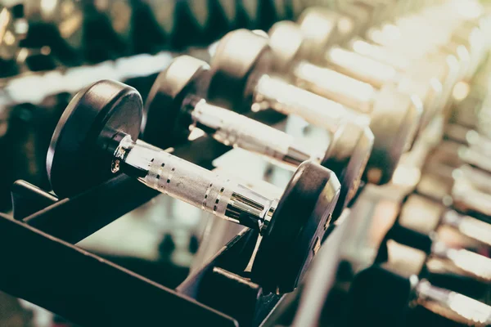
Prompt: What's the distance from my viewpoint to the round weight plate seen at (295,228)?
[A] 993 millimetres
[B] 578 millimetres
Response: B

Prompt: Give the true size of the chrome dumbbell handle seen at (192,185) along its longest axis.
[A] 74 millimetres
[B] 143 millimetres
Response: B

Prompt: How long is the round weight plate seen at (295,228) in actual size?
[A] 201 millimetres
[B] 104 millimetres
Response: B

Prompt: How far from the camera would you say the chrome dumbbell handle seen at (192,185) is?
[A] 642 millimetres
[B] 208 millimetres
[C] 366 millimetres
[D] 1125 millimetres
Response: A

